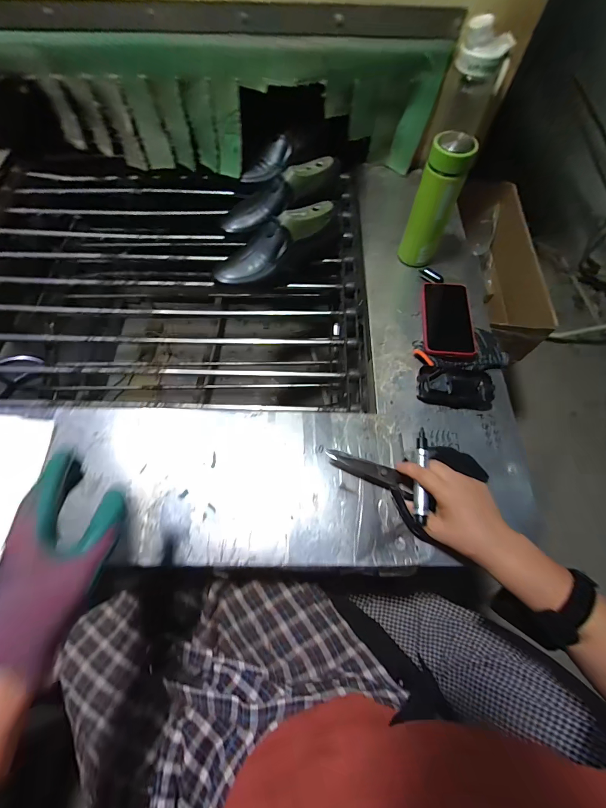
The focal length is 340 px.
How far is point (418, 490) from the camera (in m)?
0.423
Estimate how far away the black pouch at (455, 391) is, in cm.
51.5
